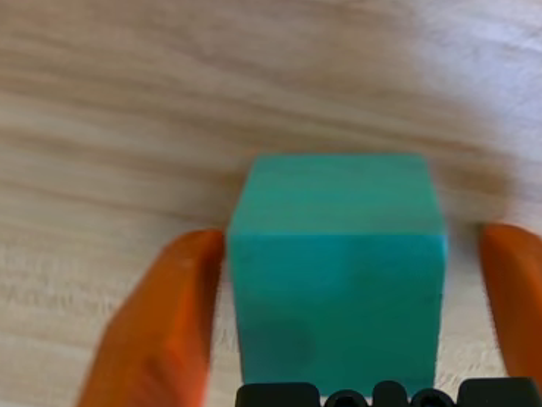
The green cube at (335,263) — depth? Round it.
0.10 m or so.
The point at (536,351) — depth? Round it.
0.10 m or so.
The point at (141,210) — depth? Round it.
0.15 m or so.
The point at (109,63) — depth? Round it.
0.14 m or so.
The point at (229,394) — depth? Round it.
0.18 m or so.
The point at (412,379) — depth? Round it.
0.11 m or so.
